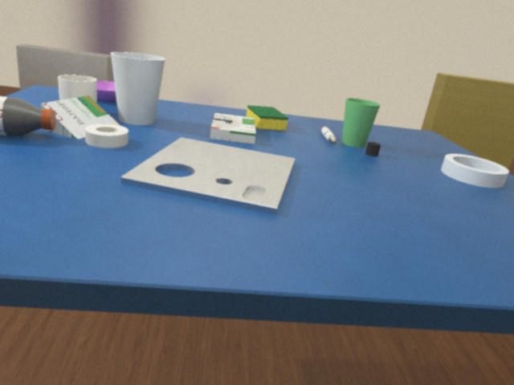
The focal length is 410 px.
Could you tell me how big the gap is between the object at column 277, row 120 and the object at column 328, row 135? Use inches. 2.9 inches
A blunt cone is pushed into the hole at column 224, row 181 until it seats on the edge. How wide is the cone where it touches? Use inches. 0.8 inches
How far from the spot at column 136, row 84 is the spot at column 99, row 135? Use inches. 5.9 inches
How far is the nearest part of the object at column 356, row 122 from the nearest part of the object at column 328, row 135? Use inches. 0.6 inches
